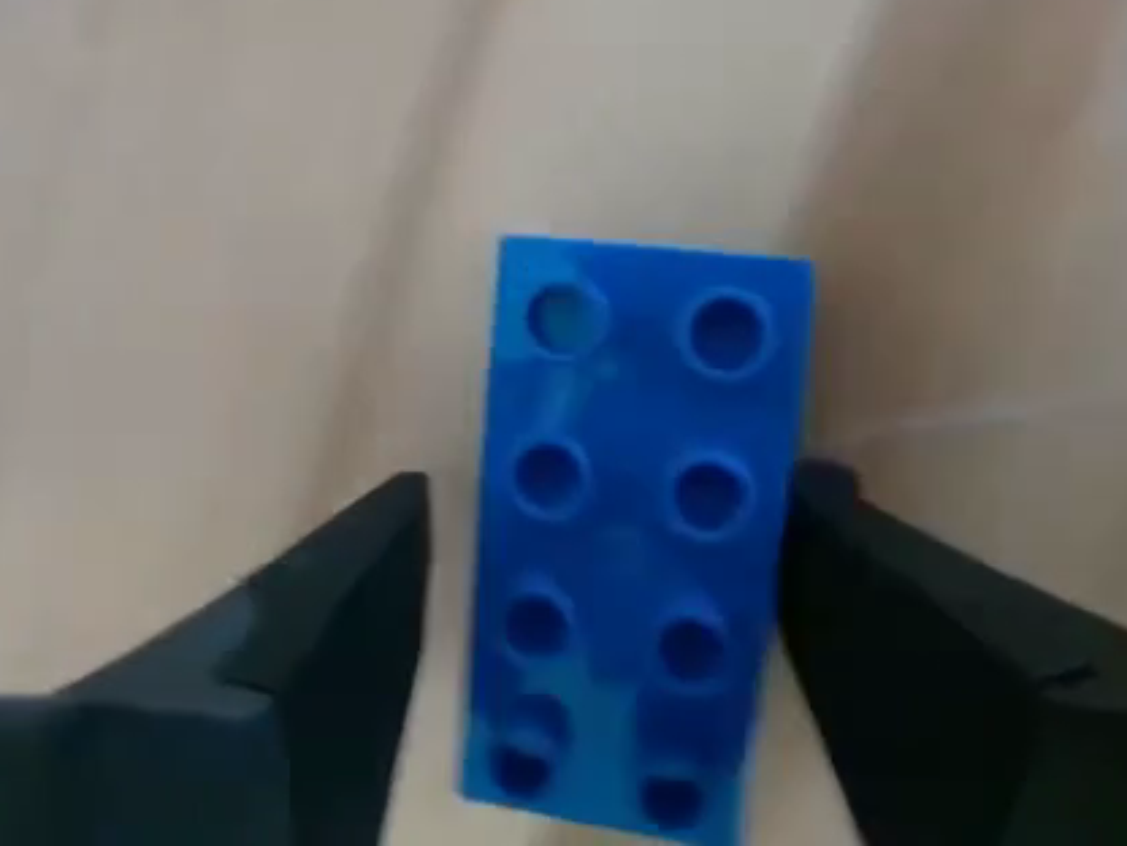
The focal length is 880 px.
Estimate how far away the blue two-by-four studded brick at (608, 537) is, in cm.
8.6
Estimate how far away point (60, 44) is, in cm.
11.9
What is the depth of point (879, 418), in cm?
10.5
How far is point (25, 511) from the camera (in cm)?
13.1
